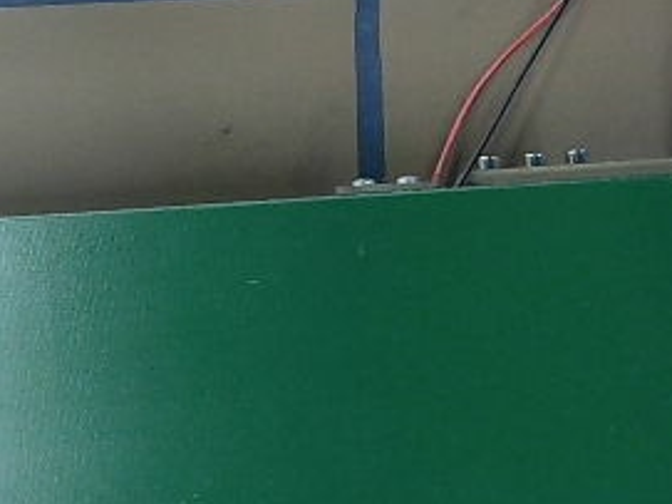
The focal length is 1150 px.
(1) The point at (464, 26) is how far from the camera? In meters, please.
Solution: 0.440 meters
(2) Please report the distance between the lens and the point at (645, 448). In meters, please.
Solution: 0.369 meters
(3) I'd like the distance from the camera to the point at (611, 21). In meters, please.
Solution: 0.439 meters
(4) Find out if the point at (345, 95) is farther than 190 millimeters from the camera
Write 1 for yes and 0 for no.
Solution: 1
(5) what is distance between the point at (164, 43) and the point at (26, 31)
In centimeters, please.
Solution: 5.4 centimeters
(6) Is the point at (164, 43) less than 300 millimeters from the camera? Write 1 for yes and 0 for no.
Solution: 0
